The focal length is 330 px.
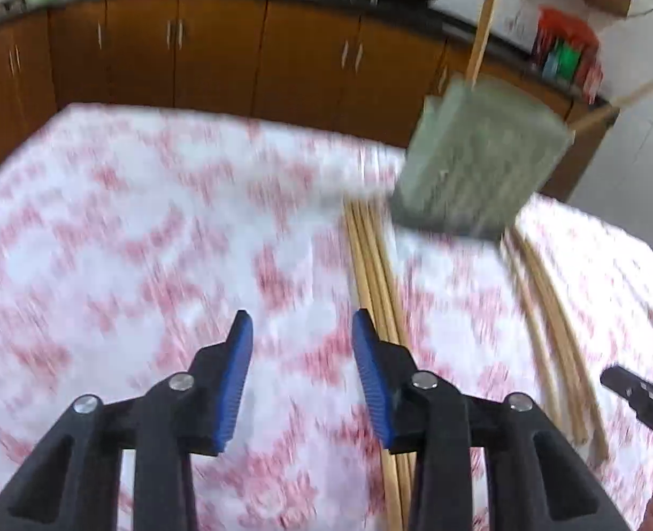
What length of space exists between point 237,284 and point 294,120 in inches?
52.34

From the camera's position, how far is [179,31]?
39.55 inches

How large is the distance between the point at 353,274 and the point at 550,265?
0.846 feet

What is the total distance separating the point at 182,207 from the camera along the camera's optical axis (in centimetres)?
24.4

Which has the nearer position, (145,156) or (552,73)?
(145,156)

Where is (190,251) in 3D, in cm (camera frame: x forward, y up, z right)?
(21.9, 0.9, -9.6)

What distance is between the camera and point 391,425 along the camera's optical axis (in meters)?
0.071

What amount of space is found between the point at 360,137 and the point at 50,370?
4.876 ft

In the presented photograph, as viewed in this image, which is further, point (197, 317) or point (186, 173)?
point (186, 173)

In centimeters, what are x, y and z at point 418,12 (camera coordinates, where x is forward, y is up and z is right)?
(119.5, 119.9, 47.4)

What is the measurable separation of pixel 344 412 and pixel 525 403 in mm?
121

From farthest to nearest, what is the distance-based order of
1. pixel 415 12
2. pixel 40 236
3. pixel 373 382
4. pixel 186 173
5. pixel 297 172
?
pixel 415 12, pixel 297 172, pixel 186 173, pixel 40 236, pixel 373 382

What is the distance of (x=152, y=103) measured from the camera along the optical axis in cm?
124.6

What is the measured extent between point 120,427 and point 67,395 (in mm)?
116

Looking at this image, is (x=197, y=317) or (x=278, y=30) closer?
(x=197, y=317)

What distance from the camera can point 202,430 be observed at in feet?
0.216

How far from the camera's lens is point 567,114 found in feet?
4.059

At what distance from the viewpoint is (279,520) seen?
125 millimetres

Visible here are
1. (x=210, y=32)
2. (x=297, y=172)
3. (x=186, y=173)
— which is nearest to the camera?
(x=186, y=173)

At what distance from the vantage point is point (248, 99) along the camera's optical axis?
127.7 centimetres

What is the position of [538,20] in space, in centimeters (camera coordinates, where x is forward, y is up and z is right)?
(128.5, 146.2, 137.0)

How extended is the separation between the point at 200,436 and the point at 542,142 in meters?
0.294

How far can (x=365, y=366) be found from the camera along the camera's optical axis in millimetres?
102
